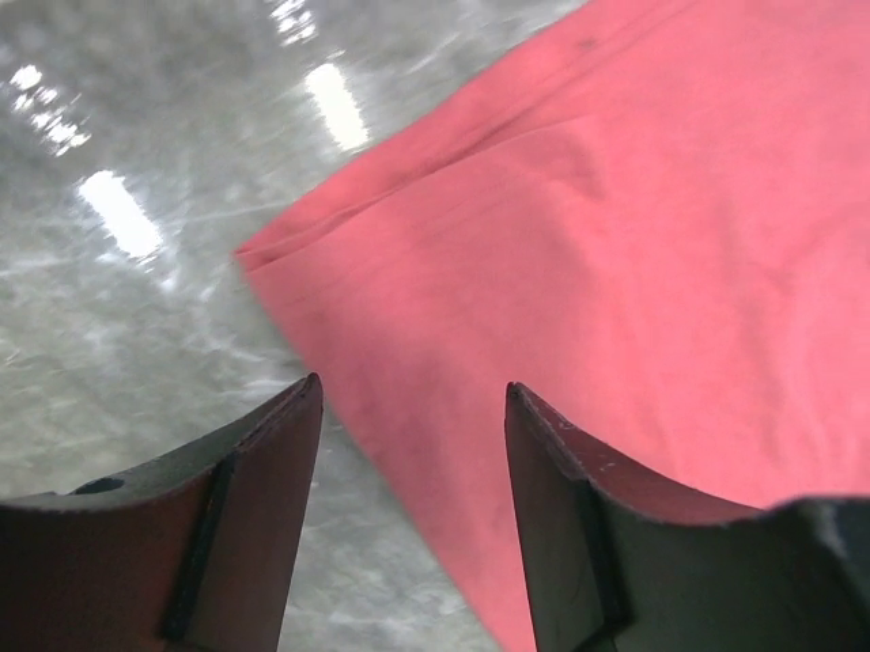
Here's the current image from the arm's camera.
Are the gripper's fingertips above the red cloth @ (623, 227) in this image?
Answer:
no
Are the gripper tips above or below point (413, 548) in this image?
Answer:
above
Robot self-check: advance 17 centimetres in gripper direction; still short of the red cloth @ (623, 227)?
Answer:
no
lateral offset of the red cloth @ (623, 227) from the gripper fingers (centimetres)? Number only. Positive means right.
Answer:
8.4
